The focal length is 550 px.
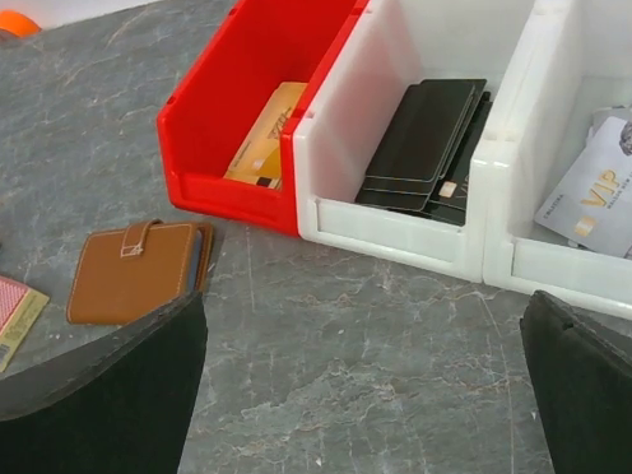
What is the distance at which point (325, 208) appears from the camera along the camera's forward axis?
332 mm

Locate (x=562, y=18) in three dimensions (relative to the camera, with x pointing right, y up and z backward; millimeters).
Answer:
(133, 117, -283)

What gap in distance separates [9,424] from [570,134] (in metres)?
0.340

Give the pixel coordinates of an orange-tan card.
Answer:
(265, 136)

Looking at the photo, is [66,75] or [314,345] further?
[66,75]

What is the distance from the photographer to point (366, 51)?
0.352 metres

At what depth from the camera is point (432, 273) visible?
331mm

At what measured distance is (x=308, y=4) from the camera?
409mm

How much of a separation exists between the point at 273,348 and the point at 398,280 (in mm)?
90

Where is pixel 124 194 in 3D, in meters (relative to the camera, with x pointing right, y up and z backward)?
(-0.165, 0.037, -0.497)

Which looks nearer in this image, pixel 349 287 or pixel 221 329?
pixel 349 287

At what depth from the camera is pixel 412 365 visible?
0.306 m

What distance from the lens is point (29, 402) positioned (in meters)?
0.081

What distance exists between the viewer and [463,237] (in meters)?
0.280

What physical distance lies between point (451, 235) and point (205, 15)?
43.3 centimetres

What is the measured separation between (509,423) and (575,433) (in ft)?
0.580

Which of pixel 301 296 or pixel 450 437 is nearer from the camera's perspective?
pixel 450 437

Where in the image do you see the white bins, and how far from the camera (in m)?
[622,277], 0.240 m

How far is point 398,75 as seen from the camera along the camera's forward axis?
15.38 inches
